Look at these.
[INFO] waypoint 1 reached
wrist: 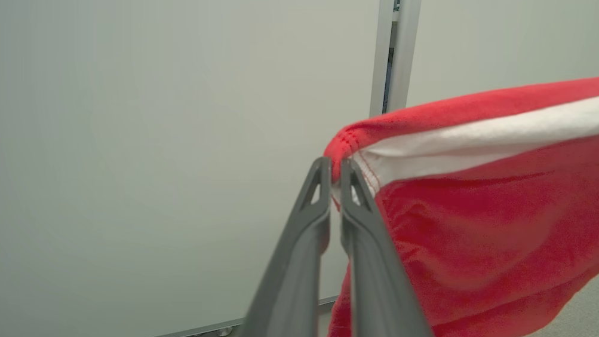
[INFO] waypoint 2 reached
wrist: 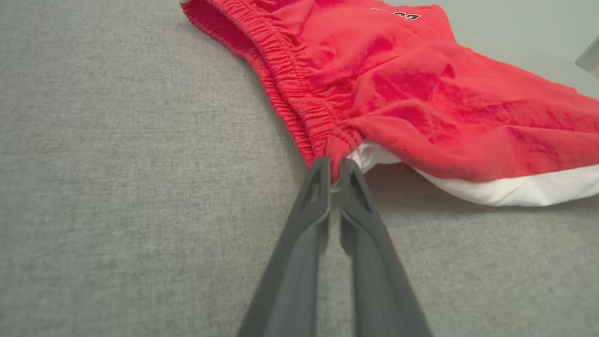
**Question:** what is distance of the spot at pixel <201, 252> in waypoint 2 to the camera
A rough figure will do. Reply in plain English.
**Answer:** The distance from the camera to the spot at pixel <201, 252> in waypoint 2 is 12 centimetres.

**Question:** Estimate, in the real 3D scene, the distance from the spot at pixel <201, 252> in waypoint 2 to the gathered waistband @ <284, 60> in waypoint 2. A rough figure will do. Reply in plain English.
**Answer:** Measured in 3D, the distance from the spot at pixel <201, 252> in waypoint 2 to the gathered waistband @ <284, 60> in waypoint 2 is 12 centimetres.

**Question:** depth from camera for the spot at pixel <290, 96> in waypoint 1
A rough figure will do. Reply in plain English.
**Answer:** The distance between the lens and the spot at pixel <290, 96> in waypoint 1 is 53 centimetres.

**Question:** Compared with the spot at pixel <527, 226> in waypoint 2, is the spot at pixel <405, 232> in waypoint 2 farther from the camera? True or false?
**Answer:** False

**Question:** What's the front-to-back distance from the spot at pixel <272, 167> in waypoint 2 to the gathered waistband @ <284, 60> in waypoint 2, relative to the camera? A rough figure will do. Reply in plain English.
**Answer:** Behind the spot at pixel <272, 167> in waypoint 2, at a greater camera distance, sits the gathered waistband @ <284, 60> in waypoint 2, by 3 centimetres.

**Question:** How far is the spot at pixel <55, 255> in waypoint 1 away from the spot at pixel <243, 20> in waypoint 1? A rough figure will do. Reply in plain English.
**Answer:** The spot at pixel <55, 255> in waypoint 1 and the spot at pixel <243, 20> in waypoint 1 are 55 centimetres apart.

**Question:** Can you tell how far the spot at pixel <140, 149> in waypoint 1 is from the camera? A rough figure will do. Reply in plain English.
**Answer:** The spot at pixel <140, 149> in waypoint 1 has a depth from the camera of 52 centimetres.

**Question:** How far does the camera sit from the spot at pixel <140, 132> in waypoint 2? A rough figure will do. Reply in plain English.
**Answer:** Seen from the camera, the spot at pixel <140, 132> in waypoint 2 lies at a depth of 14 centimetres.

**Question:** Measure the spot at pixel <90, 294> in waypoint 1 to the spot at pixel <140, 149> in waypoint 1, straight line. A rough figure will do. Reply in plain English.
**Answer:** Measured in 3D, the distance from the spot at pixel <90, 294> in waypoint 1 to the spot at pixel <140, 149> in waypoint 1 is 34 centimetres.

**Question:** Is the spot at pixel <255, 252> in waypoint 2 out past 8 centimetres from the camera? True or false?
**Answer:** True

